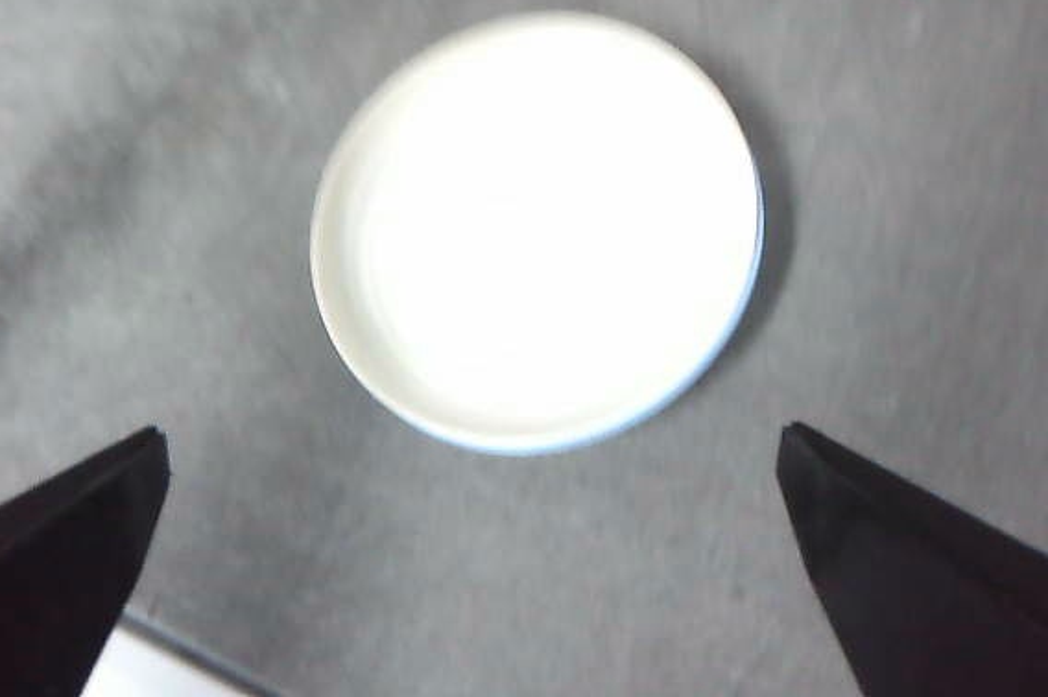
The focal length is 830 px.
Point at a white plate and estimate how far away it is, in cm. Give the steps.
Position in the image: (537, 227)
Edges: (324, 317), (747, 147)
Size in pixels = sqrt((747 - 324)^2 + (317 - 147)^2) = 456 px
True size ≈ 20.5 cm
Depth = focal length * true size / size in pixels = 830 * 20.5 / 456 = 37.3 cm
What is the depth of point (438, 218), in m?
0.409
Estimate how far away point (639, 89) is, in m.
0.389
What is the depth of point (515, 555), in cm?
34.6
